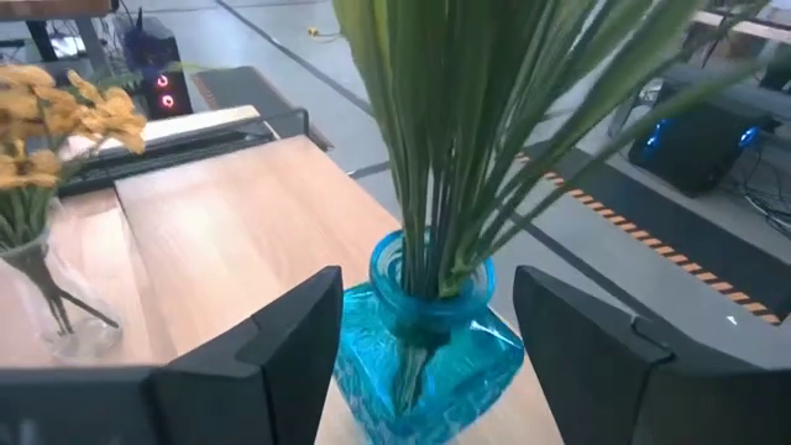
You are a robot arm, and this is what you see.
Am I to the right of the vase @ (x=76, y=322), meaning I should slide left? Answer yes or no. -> Yes
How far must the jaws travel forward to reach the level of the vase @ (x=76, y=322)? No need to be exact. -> 23 centimeters
